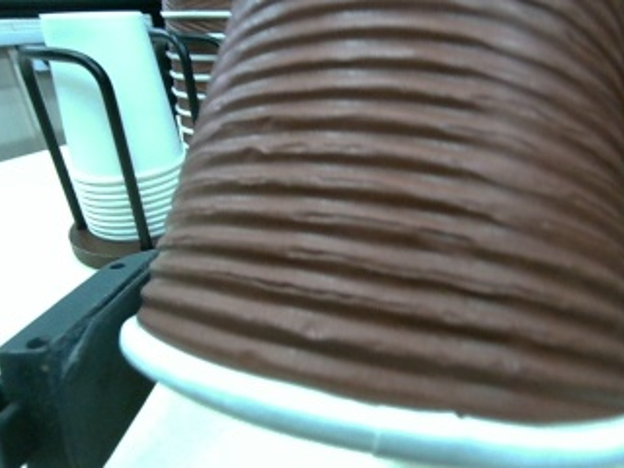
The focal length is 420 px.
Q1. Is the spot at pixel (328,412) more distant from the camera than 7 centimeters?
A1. no

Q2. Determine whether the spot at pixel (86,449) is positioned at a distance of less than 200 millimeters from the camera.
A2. yes

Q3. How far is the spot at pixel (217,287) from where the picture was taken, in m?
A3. Roughly 0.06 meters.

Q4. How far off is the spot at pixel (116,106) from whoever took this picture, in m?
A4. Looks like 0.23 meters.

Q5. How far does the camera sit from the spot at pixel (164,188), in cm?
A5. Close to 28 centimeters.

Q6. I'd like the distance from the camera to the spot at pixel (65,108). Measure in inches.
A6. 10 inches or so.

